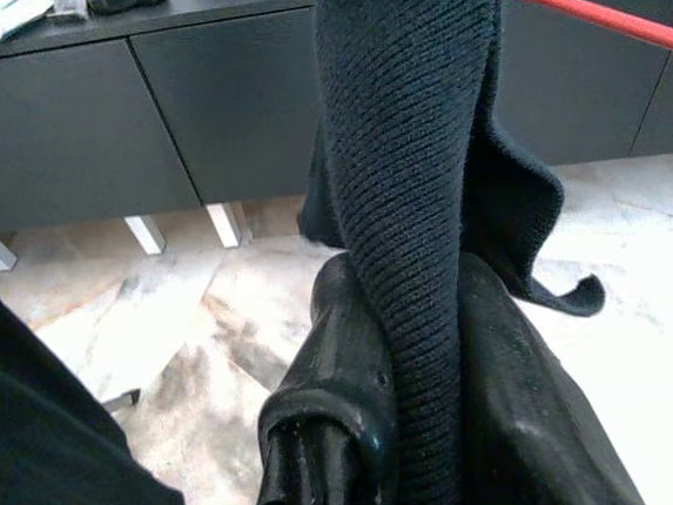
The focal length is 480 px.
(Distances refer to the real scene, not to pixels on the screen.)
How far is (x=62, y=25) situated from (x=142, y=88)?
0.127 meters

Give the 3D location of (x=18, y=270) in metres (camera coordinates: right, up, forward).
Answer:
(-0.806, -0.046, 1.172)

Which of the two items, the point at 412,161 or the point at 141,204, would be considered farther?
the point at 141,204

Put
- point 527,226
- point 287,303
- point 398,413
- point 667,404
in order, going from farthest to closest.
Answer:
1. point 287,303
2. point 667,404
3. point 527,226
4. point 398,413

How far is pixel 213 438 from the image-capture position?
811mm

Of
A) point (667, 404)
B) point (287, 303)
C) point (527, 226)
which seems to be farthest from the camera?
point (287, 303)

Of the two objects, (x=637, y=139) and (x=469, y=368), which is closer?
(x=469, y=368)

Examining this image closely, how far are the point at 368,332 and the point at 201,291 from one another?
102.9 centimetres

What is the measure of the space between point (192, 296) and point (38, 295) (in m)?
0.395

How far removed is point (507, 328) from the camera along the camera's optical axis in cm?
6.5

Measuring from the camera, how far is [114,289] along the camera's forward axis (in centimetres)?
108.3

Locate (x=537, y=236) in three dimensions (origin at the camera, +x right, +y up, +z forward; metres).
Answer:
(0.039, 0.003, 0.093)

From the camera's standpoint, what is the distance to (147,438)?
2.700ft

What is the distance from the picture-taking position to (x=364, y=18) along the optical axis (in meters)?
0.065

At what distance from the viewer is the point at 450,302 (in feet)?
0.213

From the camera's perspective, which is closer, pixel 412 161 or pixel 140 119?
pixel 412 161

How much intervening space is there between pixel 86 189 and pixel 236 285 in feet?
1.173

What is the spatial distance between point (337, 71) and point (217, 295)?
3.286ft

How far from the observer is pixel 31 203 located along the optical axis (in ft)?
2.905

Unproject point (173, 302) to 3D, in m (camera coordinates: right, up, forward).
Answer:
(-0.361, -0.110, 1.033)

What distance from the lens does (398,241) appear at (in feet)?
0.212

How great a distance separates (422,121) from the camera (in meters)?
0.064

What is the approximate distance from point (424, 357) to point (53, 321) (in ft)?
3.882
